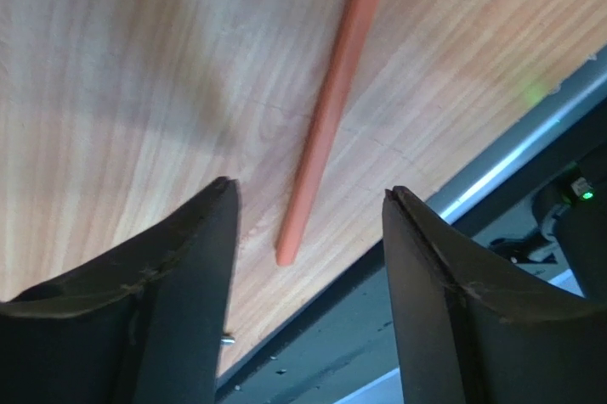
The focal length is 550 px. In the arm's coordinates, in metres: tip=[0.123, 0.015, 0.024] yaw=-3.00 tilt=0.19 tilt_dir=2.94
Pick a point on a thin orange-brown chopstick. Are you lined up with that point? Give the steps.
Thin orange-brown chopstick: pixel (303, 198)
Going straight down, the gripper lands at: (301, 144)
Offset right in the picture ~ -0.002 m
Offset up in the picture ~ -0.026 m
Picture right, in the arm's axes = (cos(yaw), sin(yaw)) = (cos(-3.00), sin(-3.00)) = (-0.990, -0.141)
Picture up, in the arm's axes = (-sin(yaw), cos(yaw)) = (0.141, -0.990)
Move = offset right * picture right + offset up * picture up = -0.002 * (-0.990, -0.141) + (-0.026) * (0.141, -0.990) = (-0.002, 0.026) m
Goal = tip + move = (0.123, 0.015) + (-0.002, 0.026) = (0.121, 0.041) m
Distance to move = sqrt((-0.002)**2 + 0.026**2) = 0.026 m
Lined up (within 0.02 m)? 0.026 >= 0.02, so no
